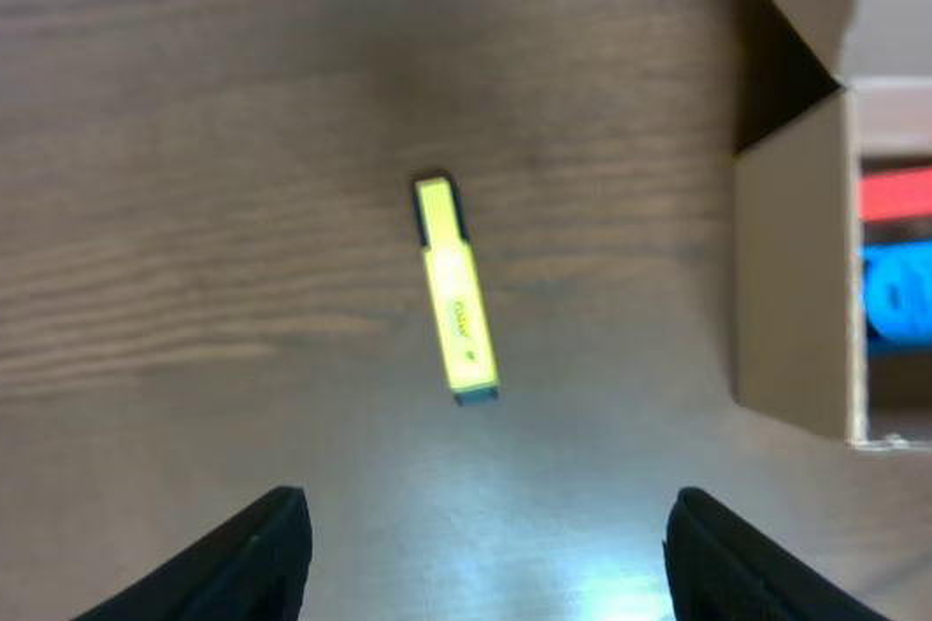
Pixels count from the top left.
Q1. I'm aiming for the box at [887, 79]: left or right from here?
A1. Right

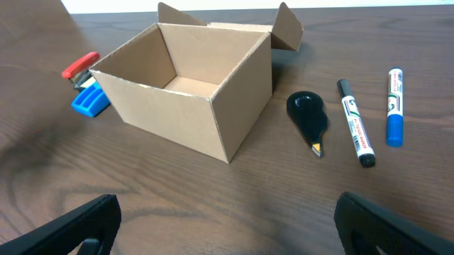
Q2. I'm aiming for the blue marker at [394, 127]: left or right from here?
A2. Right

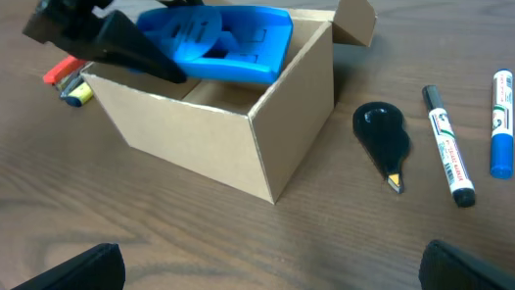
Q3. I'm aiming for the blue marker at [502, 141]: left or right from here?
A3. Right

